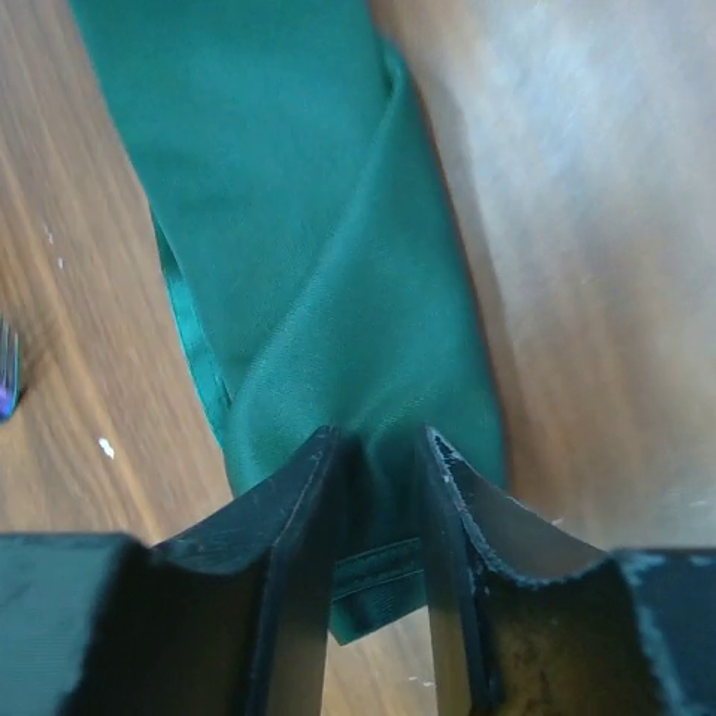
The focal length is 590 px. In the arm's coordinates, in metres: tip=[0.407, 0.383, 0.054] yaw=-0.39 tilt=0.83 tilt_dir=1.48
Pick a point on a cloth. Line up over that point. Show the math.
Cloth: at (266, 115)
Where the gripper would land: (377, 437)
Gap right in the picture ≈ -0.037 m
Gap up in the picture ≈ 0.087 m
Picture right, in the arm's axes = (cos(yaw), sin(yaw)) = (cos(-0.39), sin(-0.39)) = (0.925, -0.380)
Picture up, in the arm's axes = (-sin(yaw), cos(yaw)) = (0.380, 0.925)
Move = gap right × picture right + gap up × picture up = -0.037 × (0.925, -0.380) + 0.087 × (0.380, 0.925) = (-0.001, 0.095) m
Target = tip + move = (0.407, 0.383) + (-0.001, 0.095) = (0.406, 0.478) m
Length of the move = √((-0.001)² + 0.095²) = 0.095 m
Lined up before the move (within 0.02 m)? 0.095 ≥ 0.02, so no
